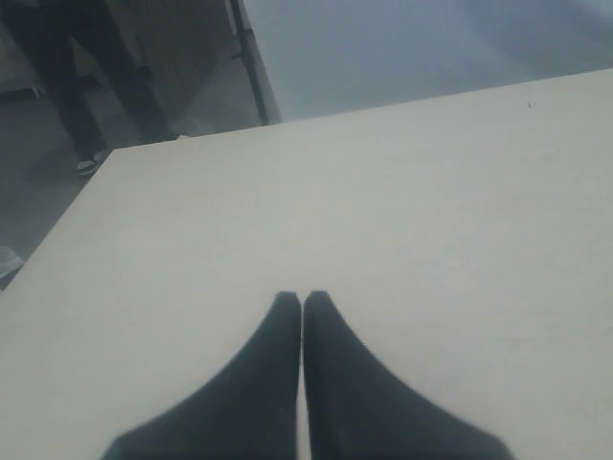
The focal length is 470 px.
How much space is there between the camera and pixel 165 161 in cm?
63.7

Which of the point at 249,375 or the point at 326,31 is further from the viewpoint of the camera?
the point at 326,31

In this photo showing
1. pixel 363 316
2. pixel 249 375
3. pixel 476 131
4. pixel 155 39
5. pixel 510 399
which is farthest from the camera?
pixel 155 39

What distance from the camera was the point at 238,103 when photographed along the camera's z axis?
2.835m

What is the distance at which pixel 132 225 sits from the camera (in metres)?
0.519

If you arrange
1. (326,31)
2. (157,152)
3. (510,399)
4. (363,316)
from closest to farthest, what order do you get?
1. (510,399)
2. (363,316)
3. (157,152)
4. (326,31)

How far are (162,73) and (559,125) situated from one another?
269.0 centimetres

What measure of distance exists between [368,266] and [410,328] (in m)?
0.073

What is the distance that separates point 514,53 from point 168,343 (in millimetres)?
742

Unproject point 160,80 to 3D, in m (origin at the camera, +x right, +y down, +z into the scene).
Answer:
(-0.858, -0.765, 2.818)

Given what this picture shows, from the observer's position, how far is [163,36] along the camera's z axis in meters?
2.914

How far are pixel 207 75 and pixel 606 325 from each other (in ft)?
11.170

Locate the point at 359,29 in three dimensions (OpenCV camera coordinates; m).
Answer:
(0.095, -0.312, 0.824)

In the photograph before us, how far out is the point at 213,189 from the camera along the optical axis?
1.800 feet

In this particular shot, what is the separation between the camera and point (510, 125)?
1.770ft

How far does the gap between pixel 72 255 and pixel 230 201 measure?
170 millimetres

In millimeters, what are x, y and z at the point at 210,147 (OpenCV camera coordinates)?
(-129, -84, 645)

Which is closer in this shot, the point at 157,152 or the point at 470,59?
the point at 157,152

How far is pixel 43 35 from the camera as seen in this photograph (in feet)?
5.853

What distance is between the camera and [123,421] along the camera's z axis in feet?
1.040

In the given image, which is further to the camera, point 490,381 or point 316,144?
point 316,144

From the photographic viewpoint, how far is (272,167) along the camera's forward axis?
566 millimetres

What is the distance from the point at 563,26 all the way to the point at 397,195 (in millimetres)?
538
